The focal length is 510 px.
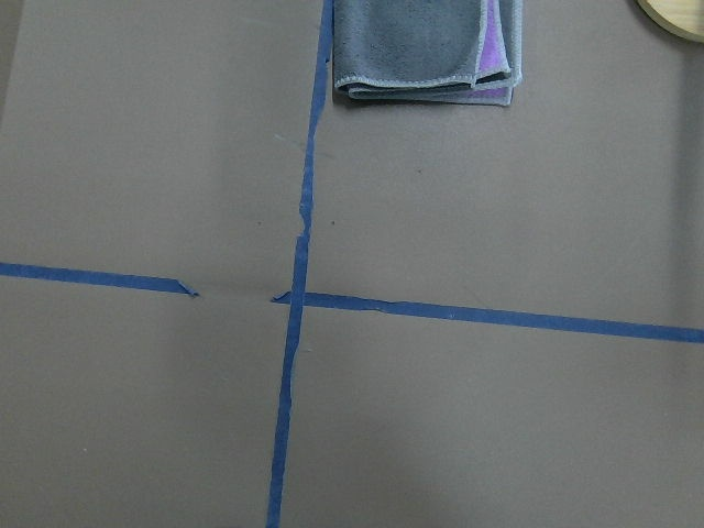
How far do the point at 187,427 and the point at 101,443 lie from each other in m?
0.065

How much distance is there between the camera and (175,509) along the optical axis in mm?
368

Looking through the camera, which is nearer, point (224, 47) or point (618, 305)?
point (618, 305)

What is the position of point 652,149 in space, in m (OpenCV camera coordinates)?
(0.216, -0.082, 0.366)

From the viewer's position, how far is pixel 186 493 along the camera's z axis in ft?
1.209

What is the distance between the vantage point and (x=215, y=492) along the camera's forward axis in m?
0.368

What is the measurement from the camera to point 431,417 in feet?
1.195

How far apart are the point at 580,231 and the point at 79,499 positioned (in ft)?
1.356

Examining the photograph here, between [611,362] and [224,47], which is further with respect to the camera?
[224,47]

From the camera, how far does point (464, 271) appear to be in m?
0.368

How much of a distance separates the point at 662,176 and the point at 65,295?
0.447m

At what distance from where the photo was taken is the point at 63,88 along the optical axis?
389 mm

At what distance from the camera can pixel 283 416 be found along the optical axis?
0.369 m

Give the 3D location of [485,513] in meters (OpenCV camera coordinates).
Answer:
(0.093, 0.177, 0.359)

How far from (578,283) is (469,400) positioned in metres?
0.115

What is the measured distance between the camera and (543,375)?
0.362 m

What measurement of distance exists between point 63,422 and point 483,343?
12.36 inches

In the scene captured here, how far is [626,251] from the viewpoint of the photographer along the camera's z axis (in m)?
0.363

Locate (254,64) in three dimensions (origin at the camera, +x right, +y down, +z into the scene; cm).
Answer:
(-7.4, -14.9, 38.3)

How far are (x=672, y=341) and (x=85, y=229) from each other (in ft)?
1.429
